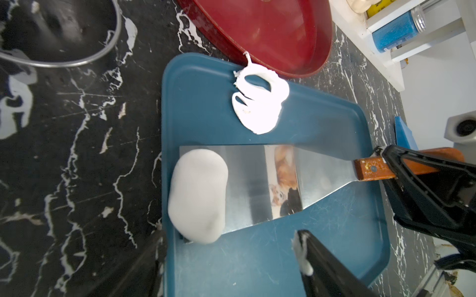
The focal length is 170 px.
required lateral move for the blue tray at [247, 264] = right
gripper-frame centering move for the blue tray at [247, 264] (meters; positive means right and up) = [0.013, -0.076]
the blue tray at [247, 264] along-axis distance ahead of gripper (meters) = 0.029
